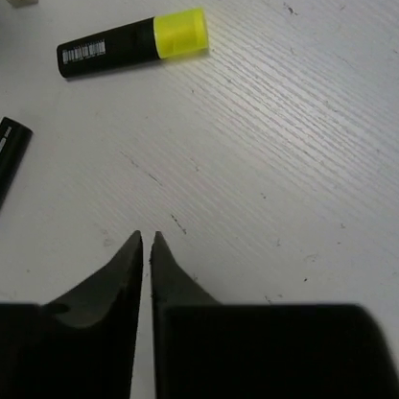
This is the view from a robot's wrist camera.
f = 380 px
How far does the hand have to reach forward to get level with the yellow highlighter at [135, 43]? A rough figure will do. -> 15 centimetres
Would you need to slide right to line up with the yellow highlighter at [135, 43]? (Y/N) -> N
